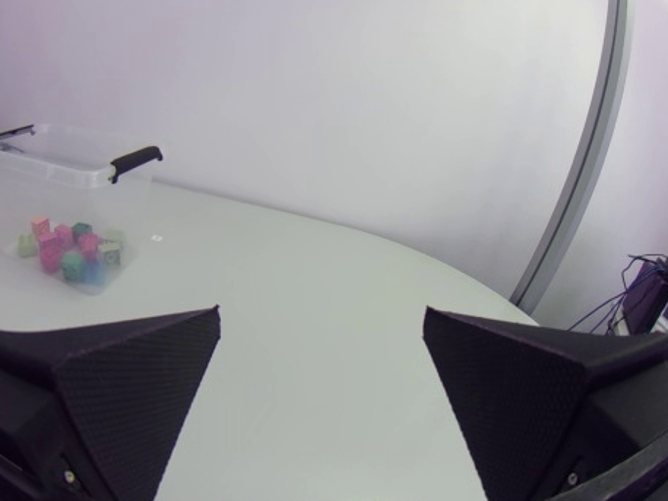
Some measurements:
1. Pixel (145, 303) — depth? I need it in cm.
Maybe 38.6 centimeters.
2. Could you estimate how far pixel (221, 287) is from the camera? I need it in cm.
About 46.8 centimeters from the camera.
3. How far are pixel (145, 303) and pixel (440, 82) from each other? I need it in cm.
Just about 73.8 centimeters.
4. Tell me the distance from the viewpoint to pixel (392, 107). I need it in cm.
I'd say 70.2 centimeters.
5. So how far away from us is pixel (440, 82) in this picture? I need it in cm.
That's 67.5 centimeters.
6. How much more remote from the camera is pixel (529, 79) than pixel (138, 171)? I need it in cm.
It's 28.7 centimeters deeper.
